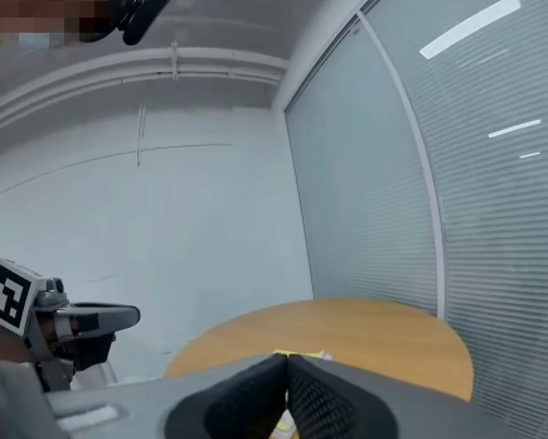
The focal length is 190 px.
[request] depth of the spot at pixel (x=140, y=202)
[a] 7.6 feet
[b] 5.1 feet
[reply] b
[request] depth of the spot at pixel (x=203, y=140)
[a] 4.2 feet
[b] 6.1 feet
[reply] b
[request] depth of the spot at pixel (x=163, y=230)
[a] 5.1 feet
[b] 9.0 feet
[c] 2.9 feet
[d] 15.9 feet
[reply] a
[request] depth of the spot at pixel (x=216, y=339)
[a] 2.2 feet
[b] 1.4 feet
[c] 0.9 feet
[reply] a
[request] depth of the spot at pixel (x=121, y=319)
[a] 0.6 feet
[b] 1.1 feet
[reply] a
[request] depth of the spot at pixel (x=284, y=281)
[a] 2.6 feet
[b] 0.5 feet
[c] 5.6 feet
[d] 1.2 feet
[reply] c
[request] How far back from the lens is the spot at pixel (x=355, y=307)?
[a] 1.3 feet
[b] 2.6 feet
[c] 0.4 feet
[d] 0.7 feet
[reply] b
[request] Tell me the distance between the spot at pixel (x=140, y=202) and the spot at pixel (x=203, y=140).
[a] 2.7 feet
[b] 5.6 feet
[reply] a
